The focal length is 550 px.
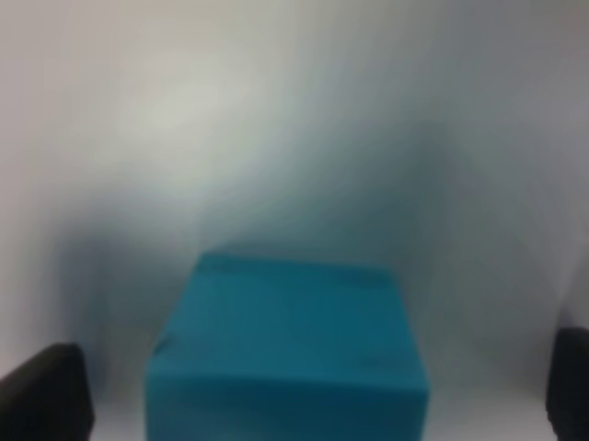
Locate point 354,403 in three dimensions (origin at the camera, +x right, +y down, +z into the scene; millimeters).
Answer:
(11, 31, 96)

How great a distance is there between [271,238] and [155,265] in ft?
0.099

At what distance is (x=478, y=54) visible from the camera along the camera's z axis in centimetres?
11.8

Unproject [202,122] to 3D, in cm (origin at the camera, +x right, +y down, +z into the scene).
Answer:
(-2.1, -2.3, 12.8)

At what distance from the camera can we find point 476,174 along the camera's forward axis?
0.126 meters

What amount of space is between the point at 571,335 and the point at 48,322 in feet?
0.405

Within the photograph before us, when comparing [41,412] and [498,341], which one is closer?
[41,412]

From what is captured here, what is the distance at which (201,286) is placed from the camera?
0.122 m

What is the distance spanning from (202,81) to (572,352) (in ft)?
0.312

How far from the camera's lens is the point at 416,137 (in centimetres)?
12.5

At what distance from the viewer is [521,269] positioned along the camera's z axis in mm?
131

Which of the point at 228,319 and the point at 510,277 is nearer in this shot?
the point at 228,319

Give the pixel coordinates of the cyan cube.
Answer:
[286,344]

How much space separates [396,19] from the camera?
117 mm

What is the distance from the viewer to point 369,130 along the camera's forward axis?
0.126m

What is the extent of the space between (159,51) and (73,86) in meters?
0.022

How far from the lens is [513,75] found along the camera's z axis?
0.119 metres
